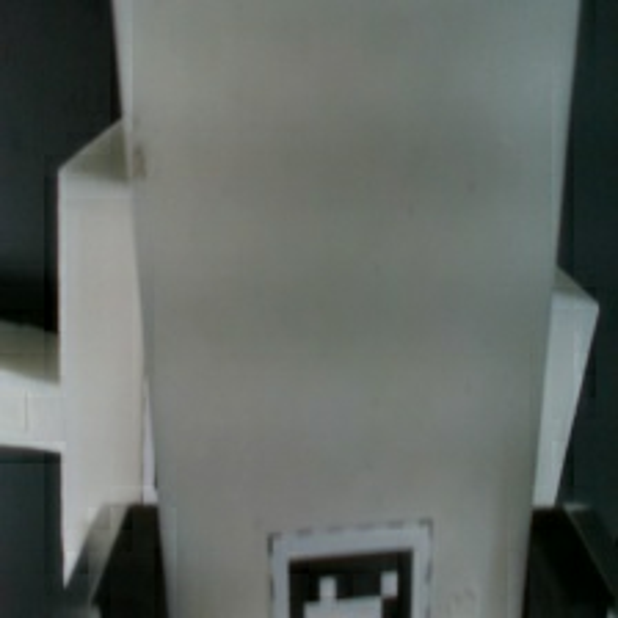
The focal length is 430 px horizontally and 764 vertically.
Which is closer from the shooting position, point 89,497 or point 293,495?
point 293,495

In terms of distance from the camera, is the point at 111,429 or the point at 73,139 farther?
the point at 73,139

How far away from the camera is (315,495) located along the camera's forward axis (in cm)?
6.7

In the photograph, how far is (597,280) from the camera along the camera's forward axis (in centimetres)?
24.6

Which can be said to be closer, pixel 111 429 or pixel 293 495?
pixel 293 495

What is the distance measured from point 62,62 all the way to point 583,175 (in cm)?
26.6

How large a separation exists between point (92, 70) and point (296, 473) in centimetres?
18.9

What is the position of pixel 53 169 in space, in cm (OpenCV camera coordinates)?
(-12.6, -3.7, 21.2)

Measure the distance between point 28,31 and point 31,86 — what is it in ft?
0.05

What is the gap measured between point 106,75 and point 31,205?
0.05 meters

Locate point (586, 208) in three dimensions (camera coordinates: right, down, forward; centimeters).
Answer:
(14.9, -2.9, 23.9)

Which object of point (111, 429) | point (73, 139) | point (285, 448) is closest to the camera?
point (285, 448)

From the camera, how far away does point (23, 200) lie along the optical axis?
21.4 centimetres

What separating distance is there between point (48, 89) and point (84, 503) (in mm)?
140

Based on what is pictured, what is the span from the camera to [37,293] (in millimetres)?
219

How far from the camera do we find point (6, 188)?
0.21 metres

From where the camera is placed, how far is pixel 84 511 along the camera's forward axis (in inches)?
4.63

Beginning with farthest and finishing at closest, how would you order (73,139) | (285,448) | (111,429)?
(73,139) > (111,429) > (285,448)

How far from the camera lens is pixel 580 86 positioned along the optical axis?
0.746 ft

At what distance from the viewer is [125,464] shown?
0.385ft

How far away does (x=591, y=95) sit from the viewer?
9.01 inches

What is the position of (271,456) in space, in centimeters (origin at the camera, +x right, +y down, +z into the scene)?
(-0.6, 1.3, 6.6)

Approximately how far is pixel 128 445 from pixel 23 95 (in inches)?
5.78
